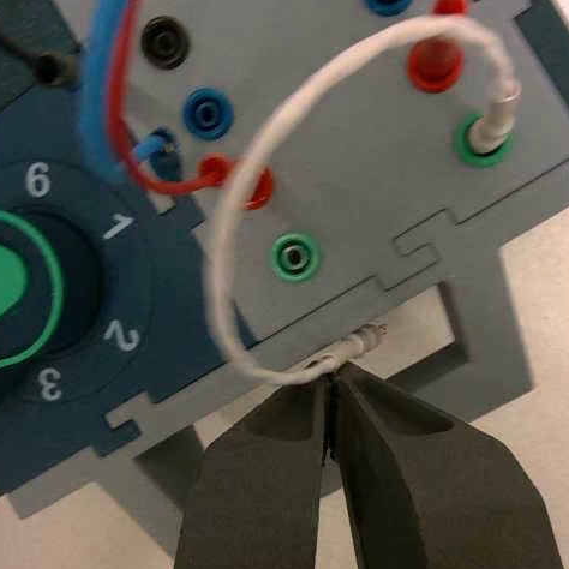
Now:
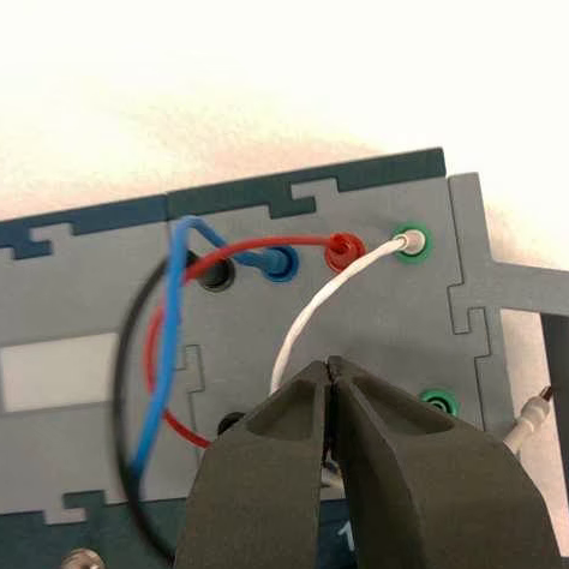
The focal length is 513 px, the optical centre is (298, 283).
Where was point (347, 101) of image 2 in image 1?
out of view
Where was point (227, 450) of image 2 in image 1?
on the gripper
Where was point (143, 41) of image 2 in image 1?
out of view
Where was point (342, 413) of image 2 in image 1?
on the gripper
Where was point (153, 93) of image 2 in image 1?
out of view
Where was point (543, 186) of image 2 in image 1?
out of view
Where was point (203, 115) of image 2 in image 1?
out of view
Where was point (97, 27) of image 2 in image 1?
out of view
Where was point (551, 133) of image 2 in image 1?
out of view
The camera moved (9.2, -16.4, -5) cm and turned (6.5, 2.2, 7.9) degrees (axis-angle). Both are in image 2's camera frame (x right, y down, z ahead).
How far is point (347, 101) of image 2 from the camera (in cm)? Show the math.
Same point in image 1: out of view, so can't triangulate
Depth by eye ≈ 25.7 cm
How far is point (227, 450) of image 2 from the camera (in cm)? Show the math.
Same point in image 1: it moves with the camera, so can't triangulate
Depth by eye ≈ 8.0 cm
